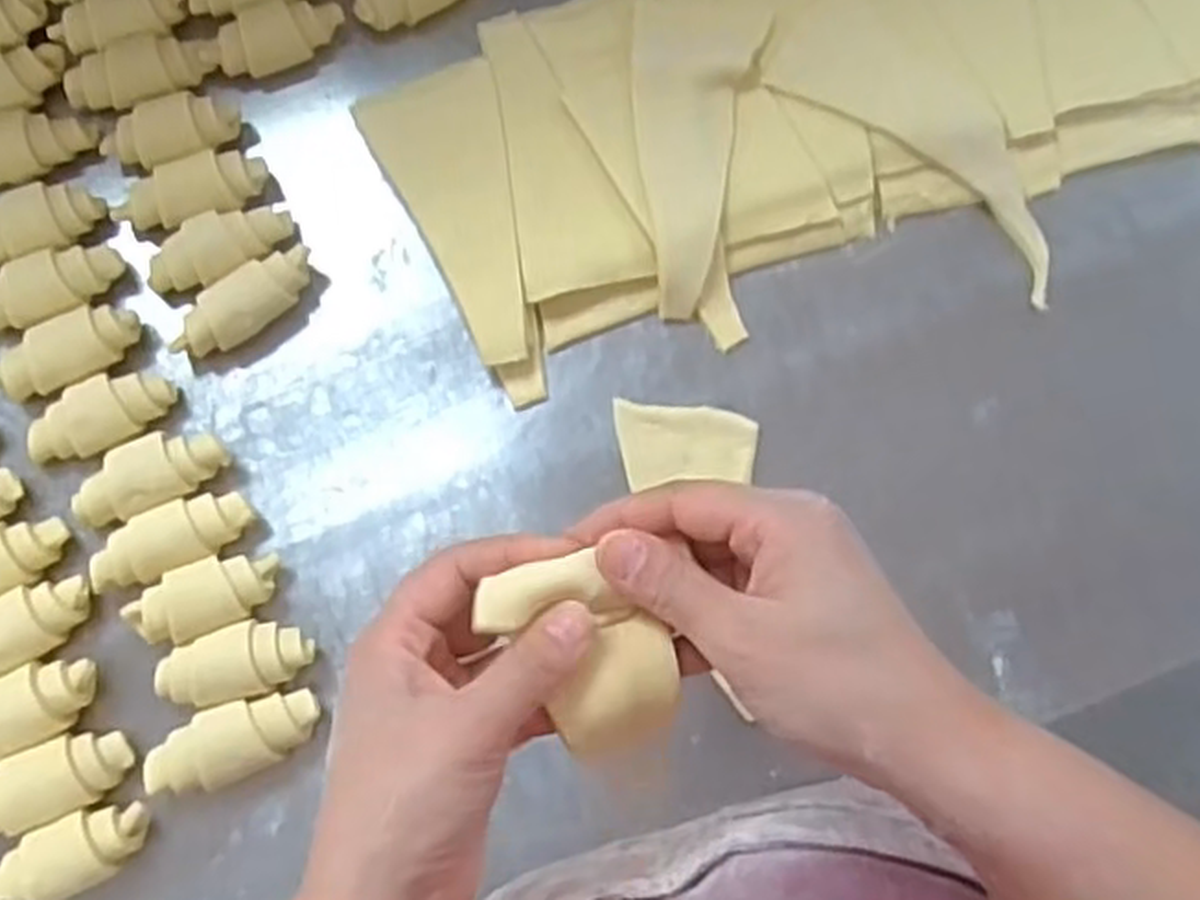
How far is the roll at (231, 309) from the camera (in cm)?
56.7
